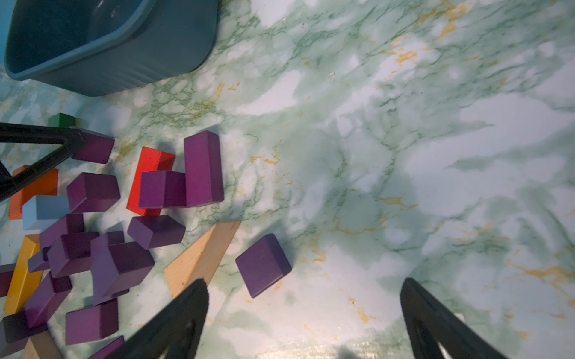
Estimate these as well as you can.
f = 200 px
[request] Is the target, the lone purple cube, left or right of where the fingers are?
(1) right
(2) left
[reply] 2
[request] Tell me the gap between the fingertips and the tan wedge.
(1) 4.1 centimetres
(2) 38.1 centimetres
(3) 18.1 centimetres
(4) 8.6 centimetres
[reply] 4
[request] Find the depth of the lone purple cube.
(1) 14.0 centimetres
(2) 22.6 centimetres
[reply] 1
